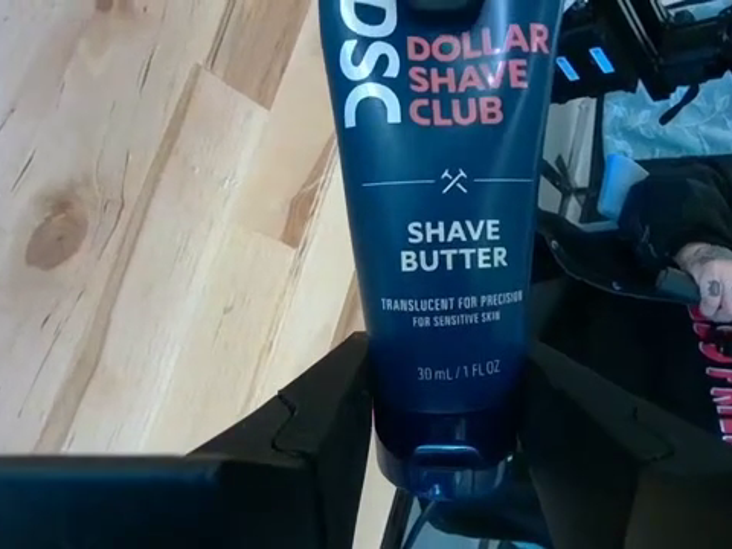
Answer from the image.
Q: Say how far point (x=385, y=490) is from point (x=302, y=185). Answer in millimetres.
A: 217 mm
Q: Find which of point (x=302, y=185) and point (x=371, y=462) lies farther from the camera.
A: point (x=371, y=462)
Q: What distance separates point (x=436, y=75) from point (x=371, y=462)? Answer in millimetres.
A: 305 mm
